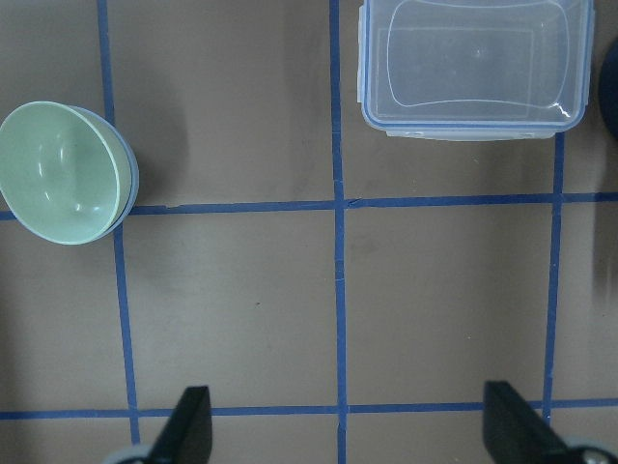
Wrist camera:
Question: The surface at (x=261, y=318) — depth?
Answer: Approx. 50.7 cm

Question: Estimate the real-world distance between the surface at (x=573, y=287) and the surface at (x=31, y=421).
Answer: Approx. 64.2 cm

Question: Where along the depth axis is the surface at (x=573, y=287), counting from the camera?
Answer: Approx. 49.4 cm

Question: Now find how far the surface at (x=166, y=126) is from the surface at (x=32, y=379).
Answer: Approx. 33.4 cm

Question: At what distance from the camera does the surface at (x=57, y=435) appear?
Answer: Approx. 52.9 cm

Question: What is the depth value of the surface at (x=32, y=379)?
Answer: Approx. 52.0 cm

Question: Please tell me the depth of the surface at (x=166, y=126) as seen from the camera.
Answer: Approx. 48.0 cm

